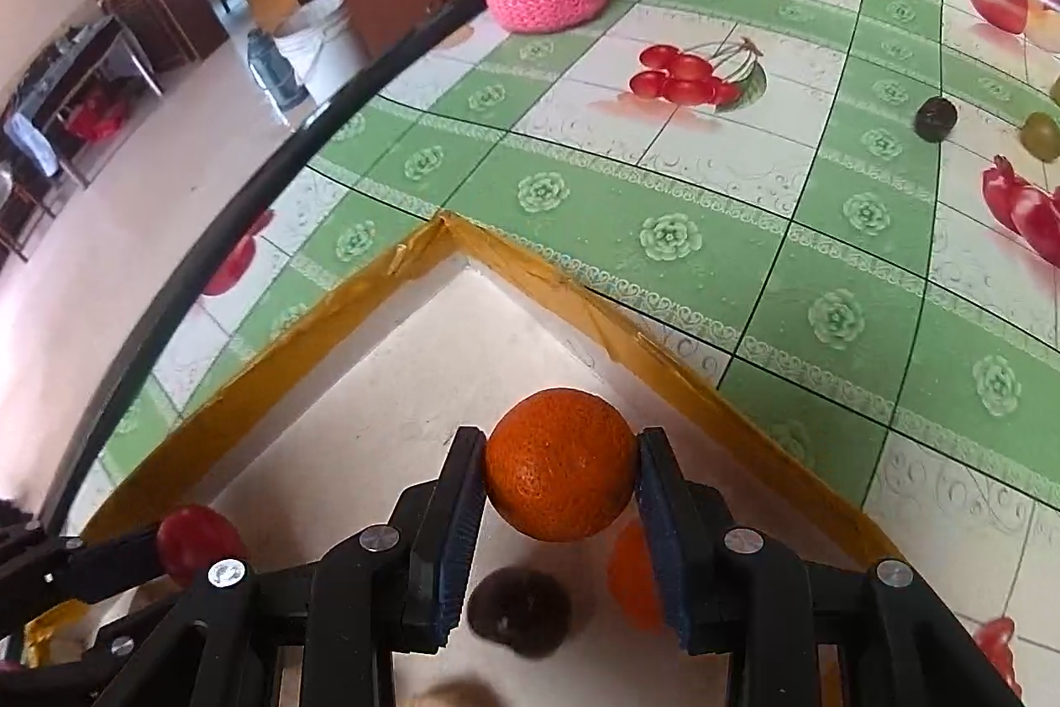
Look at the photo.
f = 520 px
1. If you slide a sheet of paper up over the printed photo from its bottom edge, which of the orange at pixel [559, 461] or the dark fruit at pixel [517, 606] gets hidden first?
A) the dark fruit B) the orange
A
2. If this photo were mirrored top-to-bottom, would the dark fruit at pixel [517, 606] appear on the left or right of the red fruit at pixel [196, 538]?
A) right B) left
A
3. If you slide a card upward over the picture from the bottom, which of the dark fruit at pixel [517, 606] or the orange at pixel [559, 461] disappears later?
A) the orange B) the dark fruit
A
4. If the red fruit at pixel [196, 538] stays put and the orange at pixel [559, 461] is nudged sideways toward it, is the orange at pixel [559, 461] nudged right or left?
A) right B) left
B
